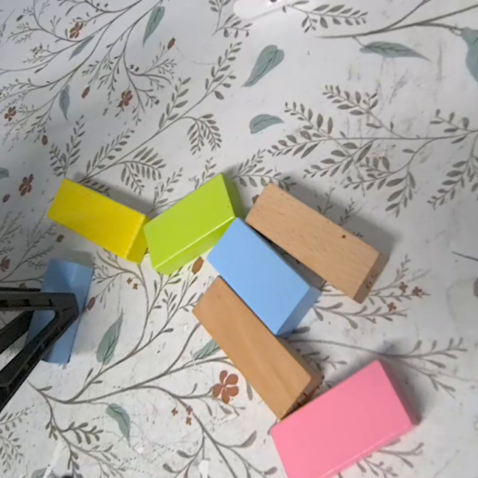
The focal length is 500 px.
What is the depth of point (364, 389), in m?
0.216
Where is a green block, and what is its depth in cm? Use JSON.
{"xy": [182, 233], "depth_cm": 29.0}
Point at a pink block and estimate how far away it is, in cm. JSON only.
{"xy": [354, 417], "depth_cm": 21.5}
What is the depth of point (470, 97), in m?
0.246
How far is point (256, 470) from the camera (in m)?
0.244
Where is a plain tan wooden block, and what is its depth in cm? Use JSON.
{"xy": [344, 261], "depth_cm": 23.9}
